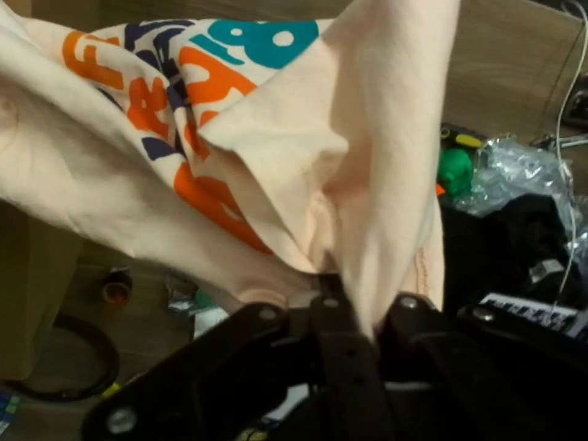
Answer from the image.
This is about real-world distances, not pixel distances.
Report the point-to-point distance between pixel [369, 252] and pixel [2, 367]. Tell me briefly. roughly 19.2 inches
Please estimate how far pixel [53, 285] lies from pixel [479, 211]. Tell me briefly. I get 23.4 inches.
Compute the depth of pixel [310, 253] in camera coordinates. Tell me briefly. I'd say 5.7 inches.
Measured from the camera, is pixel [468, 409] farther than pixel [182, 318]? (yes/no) no
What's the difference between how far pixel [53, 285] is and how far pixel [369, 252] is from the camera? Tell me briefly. Pixel [53, 285] is 15.7 inches farther back.
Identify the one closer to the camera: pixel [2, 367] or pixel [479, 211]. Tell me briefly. Pixel [2, 367], by the look of it.
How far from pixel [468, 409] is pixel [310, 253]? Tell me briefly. I'd say 2.8 inches.
